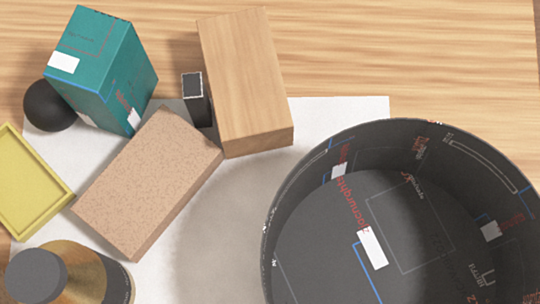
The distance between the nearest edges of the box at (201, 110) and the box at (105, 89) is 36 mm.
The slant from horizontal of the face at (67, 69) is 0 degrees.
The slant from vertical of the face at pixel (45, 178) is 90 degrees.
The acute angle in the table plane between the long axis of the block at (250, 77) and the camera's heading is 9 degrees.
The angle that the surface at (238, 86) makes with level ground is 0 degrees.
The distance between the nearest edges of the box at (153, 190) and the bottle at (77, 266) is 7 mm.
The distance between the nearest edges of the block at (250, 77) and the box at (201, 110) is 3 mm.
